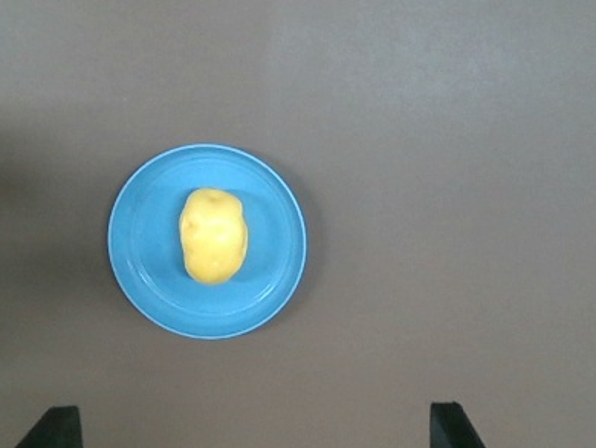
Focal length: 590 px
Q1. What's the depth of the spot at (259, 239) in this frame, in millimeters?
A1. It's about 601 millimeters away.

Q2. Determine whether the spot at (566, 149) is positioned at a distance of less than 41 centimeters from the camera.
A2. no

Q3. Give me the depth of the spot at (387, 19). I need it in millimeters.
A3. The depth is 565 millimeters.

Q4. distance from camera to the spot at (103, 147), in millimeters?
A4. It's roughly 594 millimeters from the lens.

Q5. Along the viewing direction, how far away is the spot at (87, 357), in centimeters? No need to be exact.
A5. Maybe 64 centimeters.

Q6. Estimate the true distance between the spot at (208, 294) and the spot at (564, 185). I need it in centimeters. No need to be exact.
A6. About 38 centimeters.

